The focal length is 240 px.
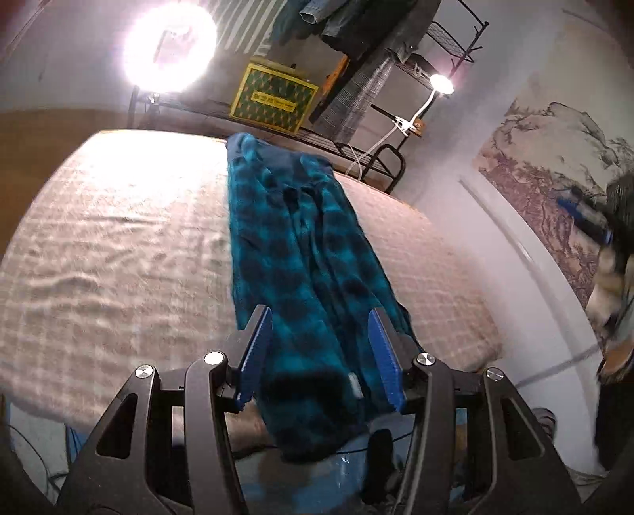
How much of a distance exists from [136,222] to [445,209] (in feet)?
5.155

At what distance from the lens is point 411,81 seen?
1.248 metres

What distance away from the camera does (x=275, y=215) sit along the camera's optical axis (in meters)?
0.390

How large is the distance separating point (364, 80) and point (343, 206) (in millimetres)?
718

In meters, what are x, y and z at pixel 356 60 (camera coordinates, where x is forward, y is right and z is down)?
(0.723, 0.150, -0.748)

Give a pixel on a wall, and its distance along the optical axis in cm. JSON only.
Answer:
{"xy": [515, 253], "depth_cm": 94.8}

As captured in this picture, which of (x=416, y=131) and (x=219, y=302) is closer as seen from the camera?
(x=219, y=302)

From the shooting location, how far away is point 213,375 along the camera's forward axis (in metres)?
0.068

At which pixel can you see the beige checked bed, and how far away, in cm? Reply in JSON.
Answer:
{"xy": [111, 237], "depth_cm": 26.9}

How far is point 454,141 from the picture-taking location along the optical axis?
1340 mm

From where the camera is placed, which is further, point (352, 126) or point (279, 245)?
point (352, 126)

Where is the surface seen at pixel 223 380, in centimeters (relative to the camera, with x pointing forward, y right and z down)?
(7.0, -3.2, 4.3)

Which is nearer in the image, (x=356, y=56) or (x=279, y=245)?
(x=279, y=245)

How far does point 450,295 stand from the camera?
58.2cm

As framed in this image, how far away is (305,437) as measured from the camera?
189 millimetres

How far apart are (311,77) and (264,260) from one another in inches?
46.06

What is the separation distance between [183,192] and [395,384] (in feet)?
1.474

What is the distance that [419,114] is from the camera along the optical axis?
1084 millimetres

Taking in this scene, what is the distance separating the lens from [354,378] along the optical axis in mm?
247
